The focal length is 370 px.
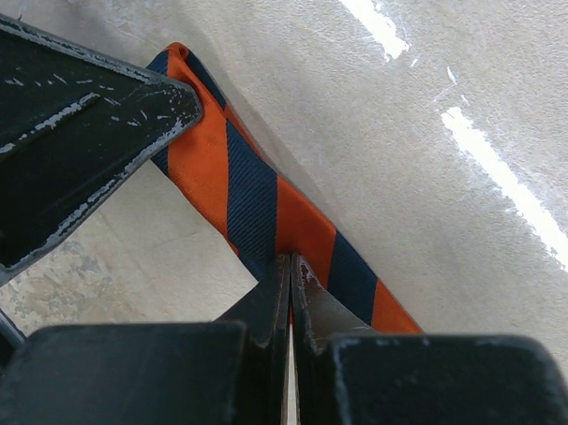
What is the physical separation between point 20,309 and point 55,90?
0.169 meters

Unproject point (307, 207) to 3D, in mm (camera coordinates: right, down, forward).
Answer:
(9, -2, 144)

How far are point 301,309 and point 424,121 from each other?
8.3cm

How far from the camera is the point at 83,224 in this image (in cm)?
18.4

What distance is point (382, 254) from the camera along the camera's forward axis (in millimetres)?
145

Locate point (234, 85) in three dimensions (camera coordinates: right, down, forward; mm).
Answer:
(-19, -50, 148)

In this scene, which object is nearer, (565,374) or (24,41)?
(24,41)

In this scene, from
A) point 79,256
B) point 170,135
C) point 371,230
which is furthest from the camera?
point 79,256

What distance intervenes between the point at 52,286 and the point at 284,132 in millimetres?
154

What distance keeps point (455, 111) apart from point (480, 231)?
0.146 ft

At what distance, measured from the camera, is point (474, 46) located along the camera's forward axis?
0.121 metres

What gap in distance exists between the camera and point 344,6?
0.428ft

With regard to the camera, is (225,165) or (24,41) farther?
(225,165)

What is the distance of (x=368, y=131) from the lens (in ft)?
0.448

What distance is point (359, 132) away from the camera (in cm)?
13.8

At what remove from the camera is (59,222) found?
0.098 m

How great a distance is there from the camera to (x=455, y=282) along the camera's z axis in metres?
0.139

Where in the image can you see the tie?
(250, 188)
